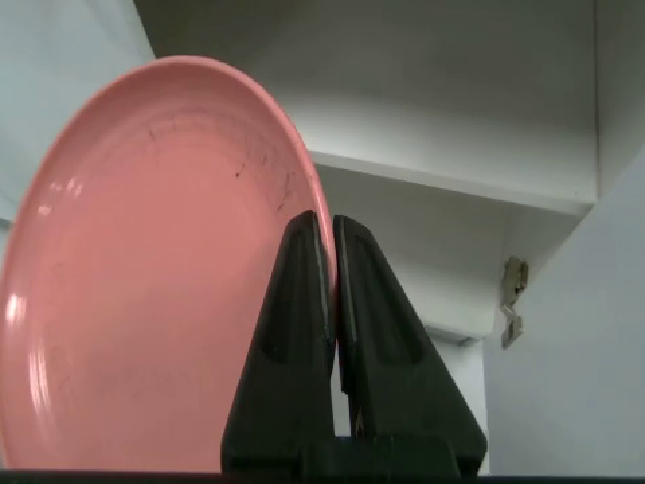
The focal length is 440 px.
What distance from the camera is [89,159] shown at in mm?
190

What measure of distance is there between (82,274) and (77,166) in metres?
0.049

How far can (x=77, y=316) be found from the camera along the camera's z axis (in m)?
0.187

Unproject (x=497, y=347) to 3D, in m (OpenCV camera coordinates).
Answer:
(0.219, 0.133, 0.572)

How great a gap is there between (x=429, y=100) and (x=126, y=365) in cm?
44.5

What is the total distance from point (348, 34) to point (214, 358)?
537mm

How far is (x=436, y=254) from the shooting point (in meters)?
0.696

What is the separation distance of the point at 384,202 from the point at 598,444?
48.6cm

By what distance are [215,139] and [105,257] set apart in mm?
74

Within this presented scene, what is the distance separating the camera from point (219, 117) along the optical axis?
162 mm

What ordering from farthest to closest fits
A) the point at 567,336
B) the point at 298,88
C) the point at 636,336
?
the point at 298,88, the point at 567,336, the point at 636,336

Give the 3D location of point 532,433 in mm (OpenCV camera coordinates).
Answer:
(200, 184, 436)

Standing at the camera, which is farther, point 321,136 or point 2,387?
point 321,136

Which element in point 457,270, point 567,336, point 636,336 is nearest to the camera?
point 636,336

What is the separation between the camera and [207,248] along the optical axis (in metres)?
0.163

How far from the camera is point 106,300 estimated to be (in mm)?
182

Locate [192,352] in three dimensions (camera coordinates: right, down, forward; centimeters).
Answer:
(-4.8, 4.0, 15.8)

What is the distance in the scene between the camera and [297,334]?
88 mm

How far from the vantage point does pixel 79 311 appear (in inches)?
7.35

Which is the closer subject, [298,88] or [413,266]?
[298,88]

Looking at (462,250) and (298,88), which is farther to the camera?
(462,250)

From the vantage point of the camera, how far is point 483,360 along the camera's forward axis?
667 millimetres

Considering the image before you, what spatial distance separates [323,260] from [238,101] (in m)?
0.077
